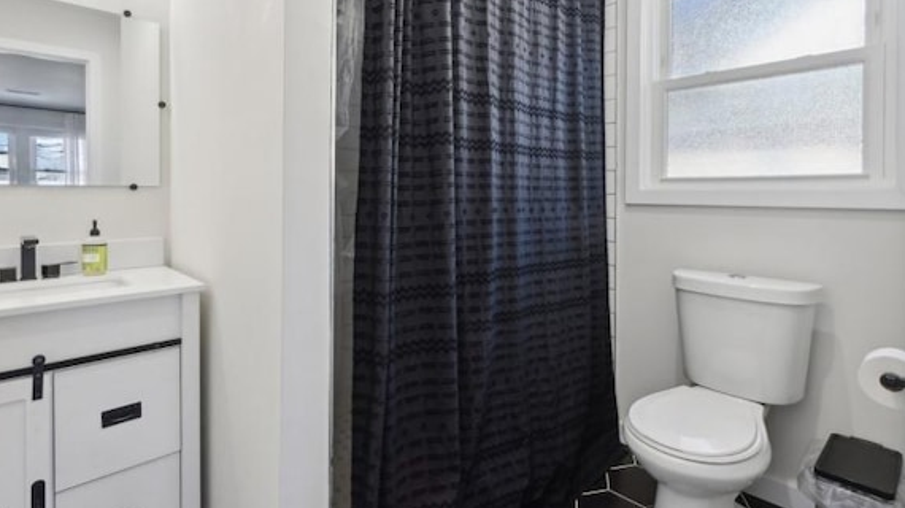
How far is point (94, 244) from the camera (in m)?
1.509
